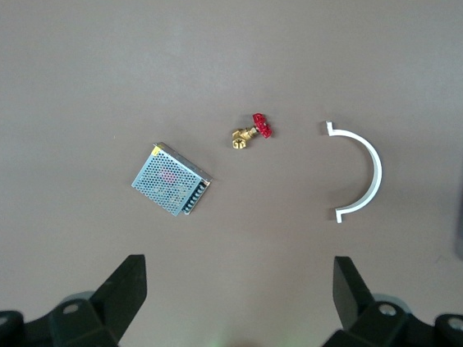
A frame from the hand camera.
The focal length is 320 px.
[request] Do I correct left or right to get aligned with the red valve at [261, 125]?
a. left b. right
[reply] b
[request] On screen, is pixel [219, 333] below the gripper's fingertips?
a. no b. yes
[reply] b
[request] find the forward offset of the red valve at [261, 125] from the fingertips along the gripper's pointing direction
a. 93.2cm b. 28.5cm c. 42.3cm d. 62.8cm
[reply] c
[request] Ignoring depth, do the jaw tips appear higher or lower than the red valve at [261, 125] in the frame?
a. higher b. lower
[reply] b
